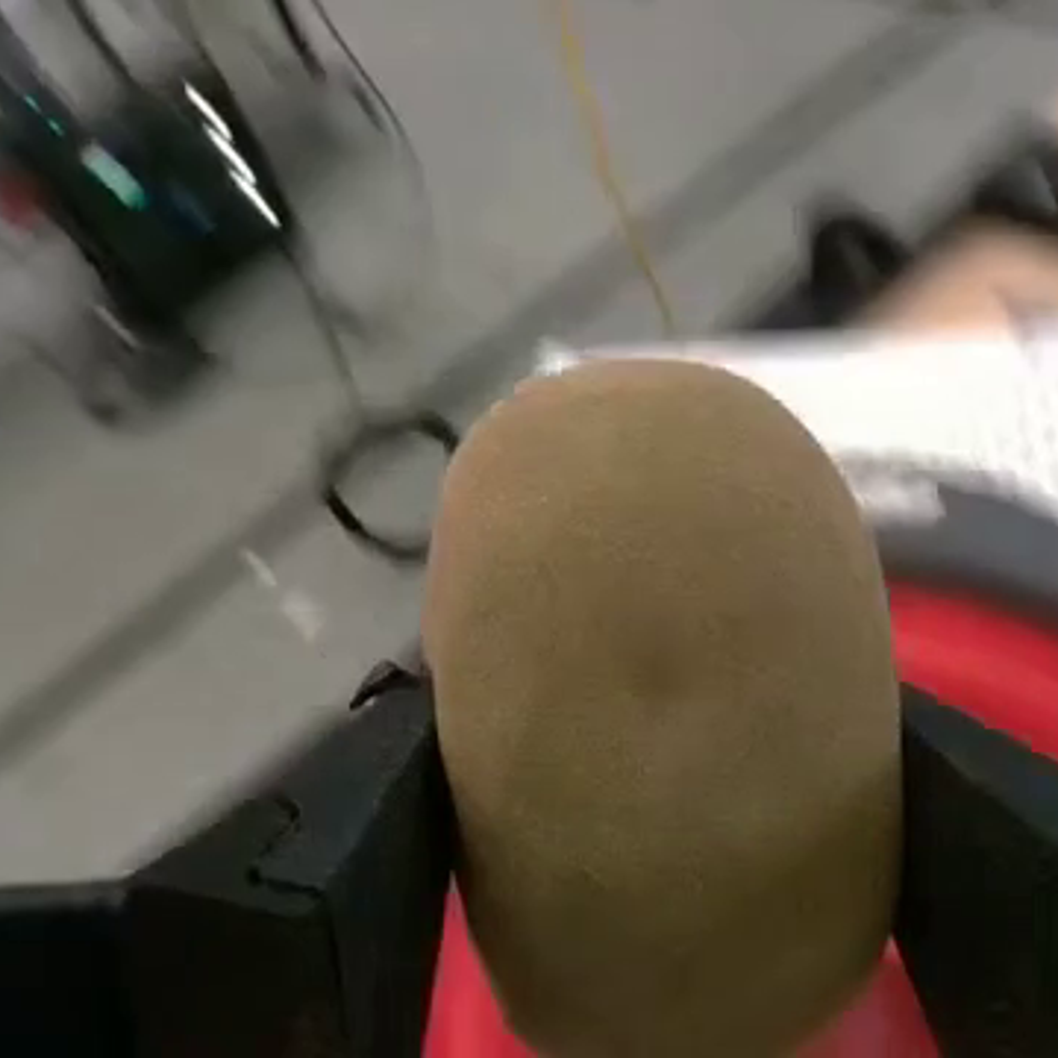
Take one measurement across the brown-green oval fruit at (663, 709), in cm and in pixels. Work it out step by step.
Physical size ~ 4.3 cm
Edge pixels: (436, 709), (900, 709)
Apparent size = 900 - 436 = 464 px
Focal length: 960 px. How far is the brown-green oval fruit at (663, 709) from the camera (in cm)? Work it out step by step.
Depth = focal length * physical size / apparent size = 960 * 4.3 / 464 = 8.9 cm
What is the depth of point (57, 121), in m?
2.178
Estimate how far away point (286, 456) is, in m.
2.005
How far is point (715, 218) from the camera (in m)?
2.173
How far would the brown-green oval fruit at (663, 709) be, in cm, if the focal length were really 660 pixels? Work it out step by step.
Depth = focal length * physical size / apparent size = 660 * 4.3 / 464 = 6.1 cm
